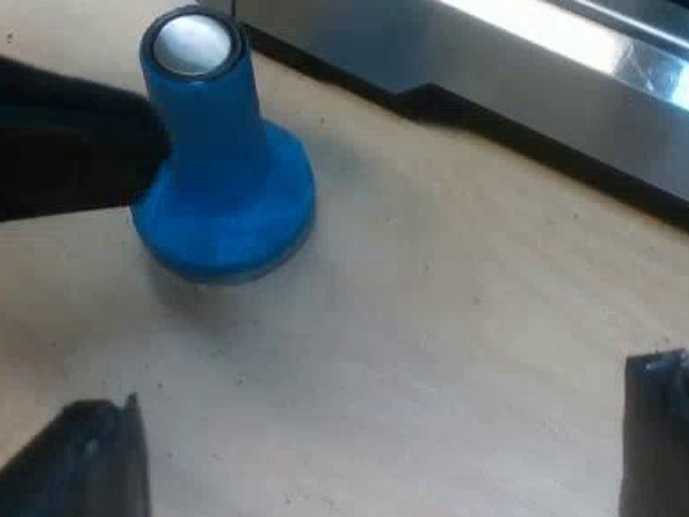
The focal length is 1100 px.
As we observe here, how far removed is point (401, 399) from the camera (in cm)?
28.3

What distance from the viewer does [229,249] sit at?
0.950 feet

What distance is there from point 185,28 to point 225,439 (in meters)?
0.101

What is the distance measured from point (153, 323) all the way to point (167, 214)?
29 millimetres

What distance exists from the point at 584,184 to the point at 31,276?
6.15 inches

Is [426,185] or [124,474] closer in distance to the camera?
[124,474]

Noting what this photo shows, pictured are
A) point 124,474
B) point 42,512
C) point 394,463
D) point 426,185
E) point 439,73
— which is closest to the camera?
point 42,512

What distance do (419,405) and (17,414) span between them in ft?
0.331

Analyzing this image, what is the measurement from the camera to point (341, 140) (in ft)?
1.065

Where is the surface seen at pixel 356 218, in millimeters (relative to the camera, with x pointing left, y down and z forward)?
(-3, -11, 311)

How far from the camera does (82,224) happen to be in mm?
311

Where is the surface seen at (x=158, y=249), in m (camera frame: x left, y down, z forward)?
(0.049, -0.002, 0.294)

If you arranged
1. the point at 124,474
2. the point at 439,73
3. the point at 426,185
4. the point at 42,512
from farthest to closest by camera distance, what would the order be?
1. the point at 426,185
2. the point at 439,73
3. the point at 124,474
4. the point at 42,512

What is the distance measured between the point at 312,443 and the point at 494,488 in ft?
0.150

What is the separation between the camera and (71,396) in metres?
0.285

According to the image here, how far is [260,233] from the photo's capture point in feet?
0.956

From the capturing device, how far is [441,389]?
284 mm

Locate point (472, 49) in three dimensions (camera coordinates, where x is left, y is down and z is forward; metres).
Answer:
(-0.033, -0.054, 0.285)

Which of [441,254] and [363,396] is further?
[441,254]

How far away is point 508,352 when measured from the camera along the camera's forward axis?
28.9 cm

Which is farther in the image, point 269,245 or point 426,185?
point 426,185

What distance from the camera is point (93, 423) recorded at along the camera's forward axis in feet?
0.367

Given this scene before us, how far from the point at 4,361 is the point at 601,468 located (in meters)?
0.153
